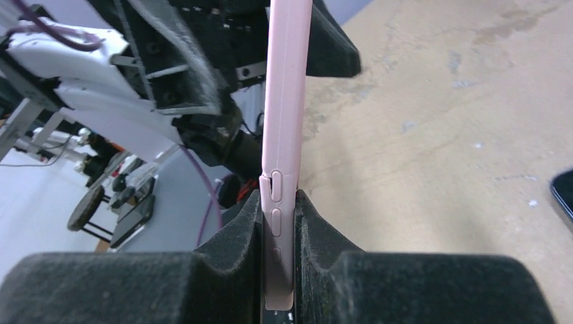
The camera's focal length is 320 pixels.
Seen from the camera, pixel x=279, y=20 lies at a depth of 4 in.
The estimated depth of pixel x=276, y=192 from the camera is 4 in.
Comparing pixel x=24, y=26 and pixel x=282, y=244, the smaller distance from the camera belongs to pixel x=282, y=244.
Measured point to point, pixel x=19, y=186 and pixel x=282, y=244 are 122 in apart.
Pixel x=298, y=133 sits 4 in from the camera.
